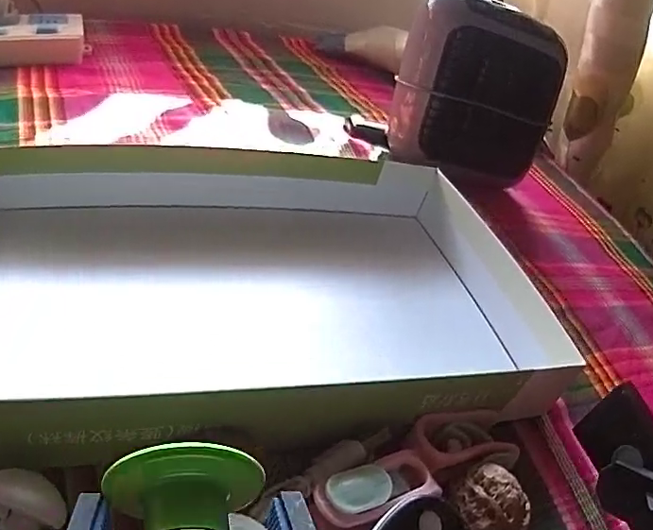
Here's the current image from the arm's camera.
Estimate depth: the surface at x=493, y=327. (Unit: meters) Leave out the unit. 0.284
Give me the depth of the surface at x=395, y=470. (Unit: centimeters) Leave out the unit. 18.0
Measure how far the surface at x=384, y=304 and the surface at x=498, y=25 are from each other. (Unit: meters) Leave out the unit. 0.211
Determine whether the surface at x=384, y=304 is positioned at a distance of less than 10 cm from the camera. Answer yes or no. no
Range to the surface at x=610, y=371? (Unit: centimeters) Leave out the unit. 30.1
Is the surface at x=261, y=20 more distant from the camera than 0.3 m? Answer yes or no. yes
